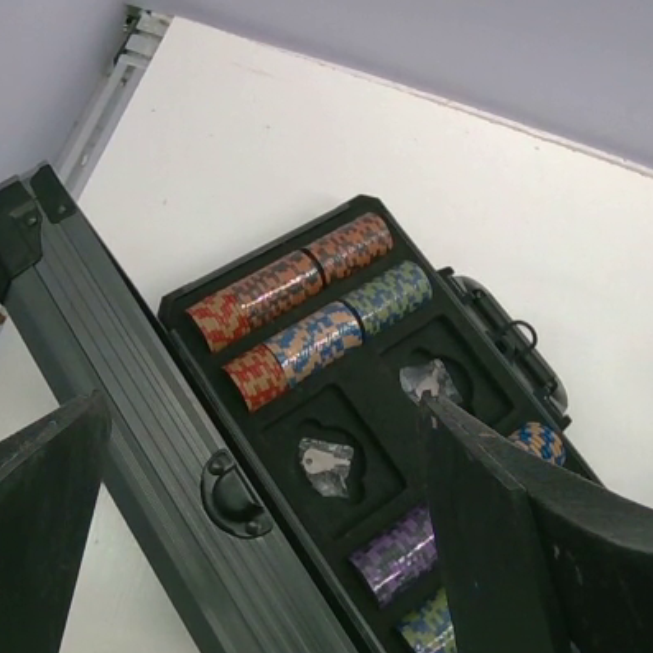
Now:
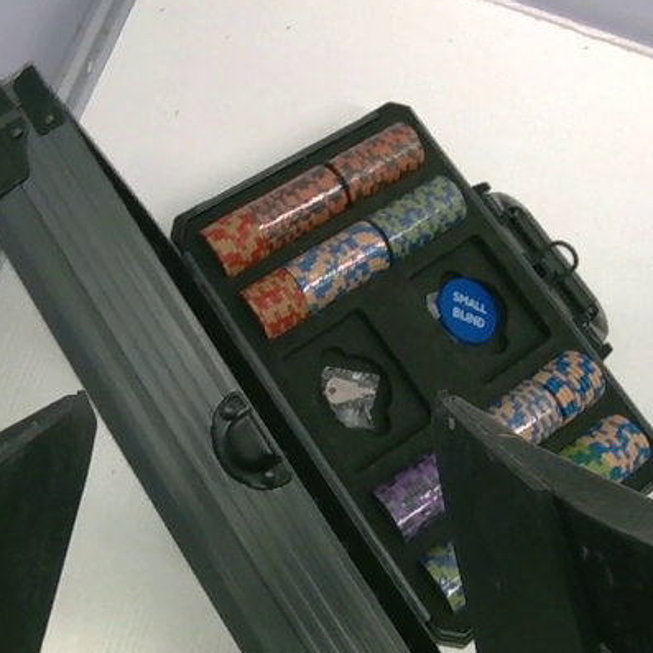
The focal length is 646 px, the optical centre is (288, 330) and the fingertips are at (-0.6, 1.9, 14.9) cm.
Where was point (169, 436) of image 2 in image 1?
[161, 489]
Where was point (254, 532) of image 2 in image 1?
[239, 579]
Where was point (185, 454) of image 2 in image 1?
[176, 507]
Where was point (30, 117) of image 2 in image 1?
[44, 208]
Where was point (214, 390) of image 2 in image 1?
[203, 449]
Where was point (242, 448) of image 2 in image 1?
[229, 499]
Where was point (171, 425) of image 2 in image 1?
[164, 479]
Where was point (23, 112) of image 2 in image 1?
[38, 203]
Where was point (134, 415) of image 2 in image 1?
[129, 469]
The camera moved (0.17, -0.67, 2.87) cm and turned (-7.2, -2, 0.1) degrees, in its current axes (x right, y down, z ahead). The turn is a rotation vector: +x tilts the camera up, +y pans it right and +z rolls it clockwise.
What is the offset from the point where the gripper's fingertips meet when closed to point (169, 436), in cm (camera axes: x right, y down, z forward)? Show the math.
Match in image 1: (161, 489)
Lens distortion: small
With the camera's turn undone = (161, 489) rotated by (7.2, 2, -0.1) degrees = (187, 405)
Disparity in y = 405 - 436 = -31 px
Pixels from centre = 405 - 330 = 75 px
Depth = (focal length * move down - pixels from centre * move ahead) / disparity = (646 * (-0.67) - 75 * 2.87) / (-31) = (-432.82 - 215.25) / (-31) = -648.07 / (-31) = 20.9 cm
Right of the camera = (x - centre x) * depth / focal length = (169 - 288) * 20.9 / 646 = -3.8 cm
Down from the camera = (y - centre y) * depth / focal length = (436 - 330) * 20.9 / 646 = 3.4 cm
Offset = (right, down, depth) - fingertips = (-3.8, 3.4, 20.9) - (-0.6, 1.9, 14.9) = (-3.2, 1.5, 6.0) cm
Is that point where the fingertips would close? no
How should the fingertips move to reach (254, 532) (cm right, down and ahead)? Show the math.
Match in image 1: (239, 579)
Lens distortion: small
With the camera's turn undone = (239, 579) rotated by (7.2, 2, -0.1) degrees = (263, 489)
Disparity in y = 489 - 532 = -43 px
Pixels from centre = 489 - 330 = 159 px
Depth = (focal length * move down - pixels from centre * move ahead) / disparity = (646 * (-0.67) - 159 * 2.87) / (-43) = (-432.82 - 456.33) / (-43) = -889.15 / (-43) = 20.7 cm
Right of the camera = (x - centre x) * depth / focal length = (254 - 288) * 20.7 / 646 = -1.1 cm
Down from the camera = (y - centre y) * depth / focal length = (532 - 330) * 20.7 / 646 = 6.5 cm
Offset = (right, down, depth) - fingertips = (-1.1, 6.5, 20.7) - (-0.6, 1.9, 14.9) = (-0.5, 4.6, 5.8) cm
Is that point where the fingertips would close? no
